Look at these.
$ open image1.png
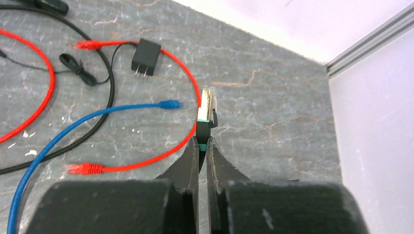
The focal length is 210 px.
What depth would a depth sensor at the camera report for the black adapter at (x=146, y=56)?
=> 0.327 metres.
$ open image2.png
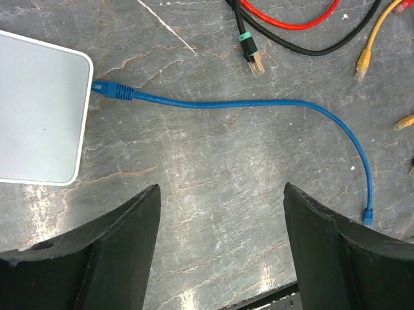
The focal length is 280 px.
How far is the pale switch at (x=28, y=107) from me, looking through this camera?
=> 0.208 metres.
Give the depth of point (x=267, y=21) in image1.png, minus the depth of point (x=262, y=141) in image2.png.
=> 0.146 metres.
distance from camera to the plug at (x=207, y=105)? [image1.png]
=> 0.140 metres.
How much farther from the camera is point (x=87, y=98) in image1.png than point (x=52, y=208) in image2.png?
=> 0.051 metres.
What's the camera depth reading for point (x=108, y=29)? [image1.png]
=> 0.351 metres.
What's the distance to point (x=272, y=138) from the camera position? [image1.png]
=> 0.383 metres.
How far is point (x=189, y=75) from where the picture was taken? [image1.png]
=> 0.369 metres.
